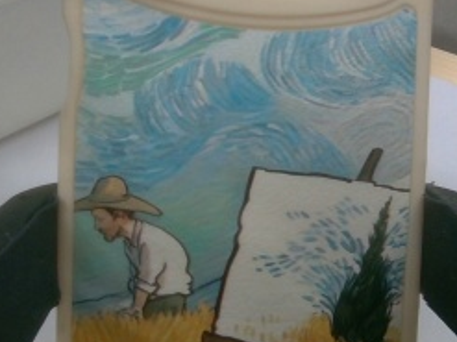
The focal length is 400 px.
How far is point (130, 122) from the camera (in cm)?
7.6
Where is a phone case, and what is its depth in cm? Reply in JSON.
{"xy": [243, 126], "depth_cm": 7.6}
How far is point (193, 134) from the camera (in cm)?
7.6
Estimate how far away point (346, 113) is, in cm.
7.7
